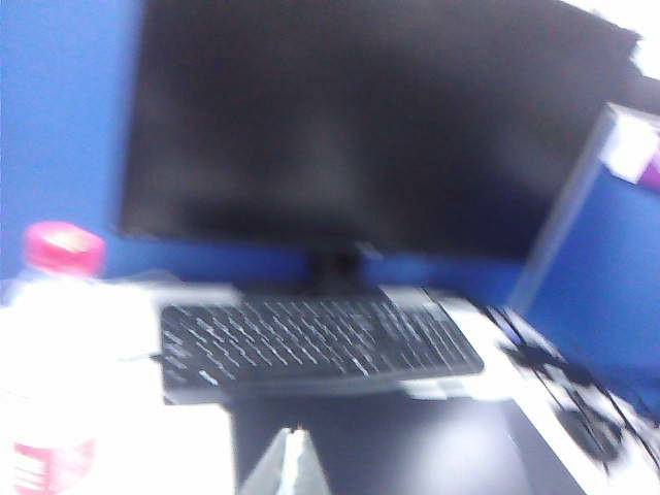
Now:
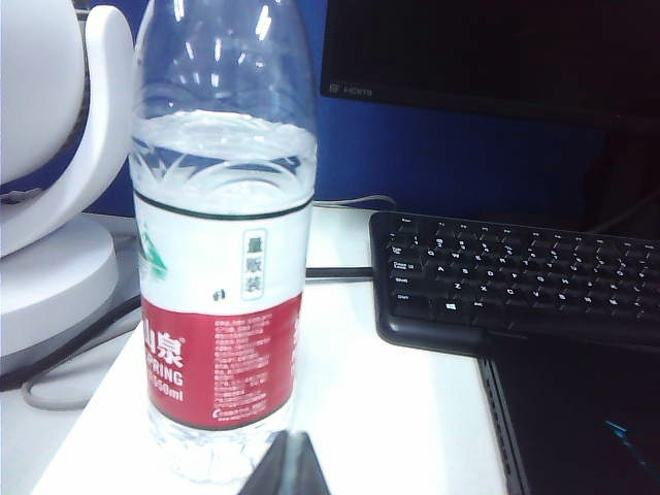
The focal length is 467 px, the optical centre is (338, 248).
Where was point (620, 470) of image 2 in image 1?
hidden
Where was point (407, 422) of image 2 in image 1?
[183, 465]
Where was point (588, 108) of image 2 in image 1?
[297, 243]
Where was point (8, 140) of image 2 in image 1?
out of view
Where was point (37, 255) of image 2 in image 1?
out of view
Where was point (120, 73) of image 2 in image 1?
out of view
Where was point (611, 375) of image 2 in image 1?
[296, 415]
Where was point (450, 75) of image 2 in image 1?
[210, 227]
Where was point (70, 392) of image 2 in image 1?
out of view
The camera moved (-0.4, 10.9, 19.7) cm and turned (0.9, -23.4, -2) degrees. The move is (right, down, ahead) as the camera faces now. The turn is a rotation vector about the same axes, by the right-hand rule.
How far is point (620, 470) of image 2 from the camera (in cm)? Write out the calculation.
In image 1: hidden, so can't triangulate
Depth by eye ≈ 19.9 cm
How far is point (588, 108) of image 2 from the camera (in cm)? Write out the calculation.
In image 1: (297, 243)
Lens distortion: small
Corrected for the turn = (297, 243) rotated by (-0.9, 23.4, 2) degrees = (493, 252)
Parallax in y = 252 - 108 = 144 px
Pixels from centre = 252 - 248 = 4 px
Depth = (focal length · move down - pixels from centre · move ahead) / parallax = (467 · 10.9 - 4 · 19.7) / 144 = (5090.3 - 78.8) / 144 = 5011.5 / 144 = 34.8 cm
